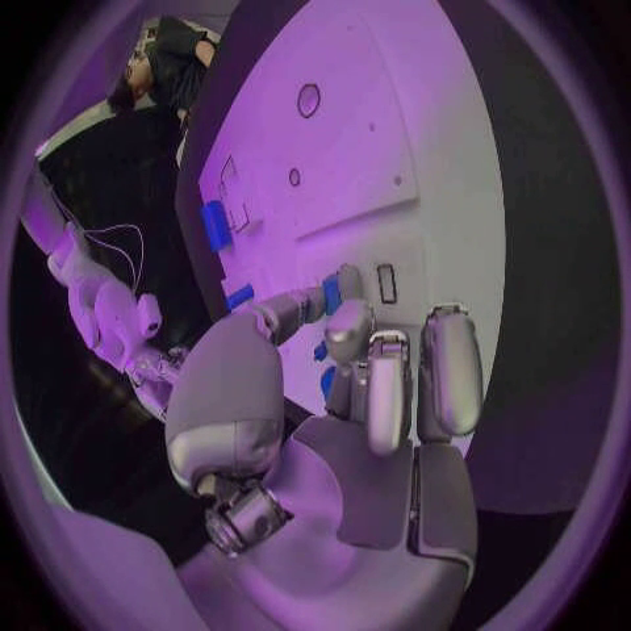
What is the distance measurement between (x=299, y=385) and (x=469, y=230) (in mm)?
282

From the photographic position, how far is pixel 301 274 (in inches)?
7.01

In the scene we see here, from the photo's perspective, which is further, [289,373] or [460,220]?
[289,373]

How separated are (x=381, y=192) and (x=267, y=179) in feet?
0.38

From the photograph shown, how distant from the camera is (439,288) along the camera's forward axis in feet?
0.34

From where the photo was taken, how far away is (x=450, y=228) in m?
0.09

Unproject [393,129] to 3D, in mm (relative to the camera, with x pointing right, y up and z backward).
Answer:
(44, 89, -79)

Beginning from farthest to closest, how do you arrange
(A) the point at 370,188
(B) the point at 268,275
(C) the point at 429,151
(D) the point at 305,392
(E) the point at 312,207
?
(D) the point at 305,392, (B) the point at 268,275, (E) the point at 312,207, (A) the point at 370,188, (C) the point at 429,151

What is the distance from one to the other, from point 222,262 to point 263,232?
167 millimetres

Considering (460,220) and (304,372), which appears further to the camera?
(304,372)

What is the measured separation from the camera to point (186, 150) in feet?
0.90

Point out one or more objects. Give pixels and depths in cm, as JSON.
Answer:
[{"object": "board", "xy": [395, 146], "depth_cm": 8.3}]

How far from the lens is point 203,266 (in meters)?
0.44

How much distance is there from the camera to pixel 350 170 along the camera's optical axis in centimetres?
10.5

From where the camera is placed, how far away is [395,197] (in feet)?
0.32

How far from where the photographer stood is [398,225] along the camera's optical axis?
104 millimetres

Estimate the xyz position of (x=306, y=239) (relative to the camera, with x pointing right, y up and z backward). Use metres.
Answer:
(-0.011, 0.056, -0.158)

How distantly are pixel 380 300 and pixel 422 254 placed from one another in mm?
42
